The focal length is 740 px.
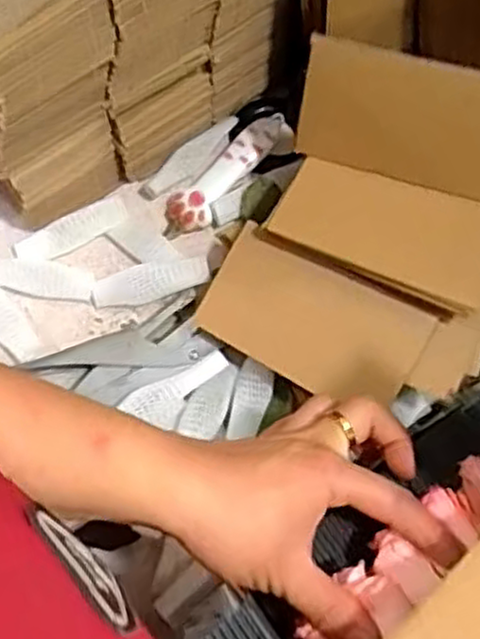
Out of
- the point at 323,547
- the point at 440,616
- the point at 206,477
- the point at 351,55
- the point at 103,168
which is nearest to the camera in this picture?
the point at 440,616

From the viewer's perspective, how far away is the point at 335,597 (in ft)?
1.111

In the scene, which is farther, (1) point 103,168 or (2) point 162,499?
(1) point 103,168

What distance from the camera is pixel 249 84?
560 millimetres

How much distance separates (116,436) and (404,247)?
24.9 centimetres

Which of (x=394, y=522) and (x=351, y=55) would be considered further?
(x=351, y=55)

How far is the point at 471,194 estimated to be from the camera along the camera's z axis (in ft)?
1.550

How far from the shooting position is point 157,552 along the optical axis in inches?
19.34

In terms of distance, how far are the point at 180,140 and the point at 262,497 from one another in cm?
31.0

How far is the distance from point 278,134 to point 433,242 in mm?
160

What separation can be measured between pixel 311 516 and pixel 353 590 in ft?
0.119

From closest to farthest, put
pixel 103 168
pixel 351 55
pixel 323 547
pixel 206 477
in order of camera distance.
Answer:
pixel 206 477
pixel 323 547
pixel 351 55
pixel 103 168

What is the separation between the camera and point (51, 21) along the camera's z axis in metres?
0.371

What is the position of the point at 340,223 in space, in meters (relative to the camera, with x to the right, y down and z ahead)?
(0.068, -0.066, 0.501)

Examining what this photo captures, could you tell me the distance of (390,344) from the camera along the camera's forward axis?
1.539ft

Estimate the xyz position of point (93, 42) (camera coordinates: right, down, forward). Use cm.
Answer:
(-8.3, -15.7, 39.9)

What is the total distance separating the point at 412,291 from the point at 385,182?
0.080 meters

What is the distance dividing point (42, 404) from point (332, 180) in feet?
0.855

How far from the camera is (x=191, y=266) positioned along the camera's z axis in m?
0.520

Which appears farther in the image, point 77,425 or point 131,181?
point 131,181

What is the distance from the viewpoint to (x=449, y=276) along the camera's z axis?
479 mm

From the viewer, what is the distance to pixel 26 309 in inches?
21.22

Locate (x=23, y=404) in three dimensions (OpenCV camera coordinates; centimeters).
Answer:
(-9.5, 3.7, 32.3)
